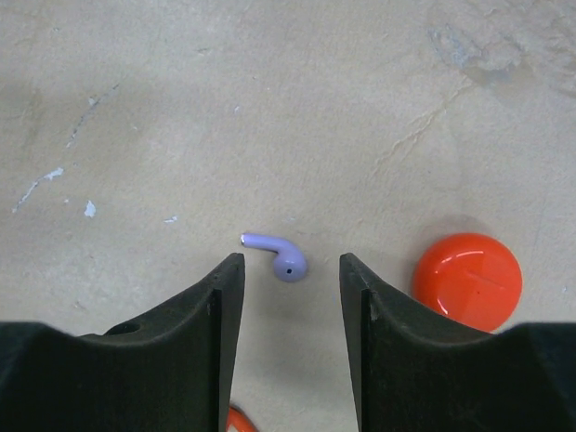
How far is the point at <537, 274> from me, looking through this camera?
Approximately 18.2 centimeters
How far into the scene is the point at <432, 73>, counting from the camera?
Approximately 16.8 centimeters
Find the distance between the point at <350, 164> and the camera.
Approximately 17.1 centimeters
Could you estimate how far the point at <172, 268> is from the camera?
Approximately 17.3 centimeters
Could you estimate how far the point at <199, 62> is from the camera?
Approximately 16.3 centimeters
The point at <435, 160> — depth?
Approximately 17.2 centimeters
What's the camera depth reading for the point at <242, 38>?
Approximately 16.2 centimeters
